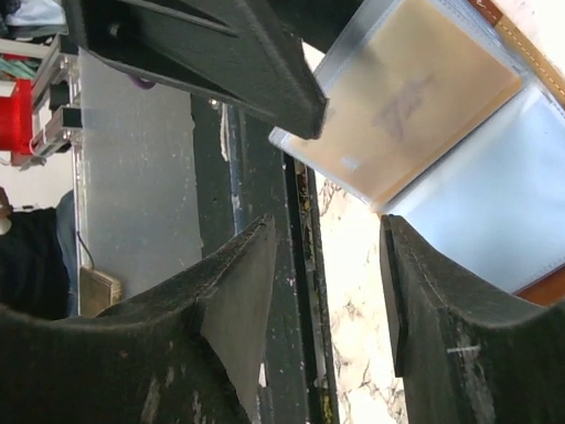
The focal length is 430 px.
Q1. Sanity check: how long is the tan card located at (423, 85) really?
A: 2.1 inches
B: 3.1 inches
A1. B

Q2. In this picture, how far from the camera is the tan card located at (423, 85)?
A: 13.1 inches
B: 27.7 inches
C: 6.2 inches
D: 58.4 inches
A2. C

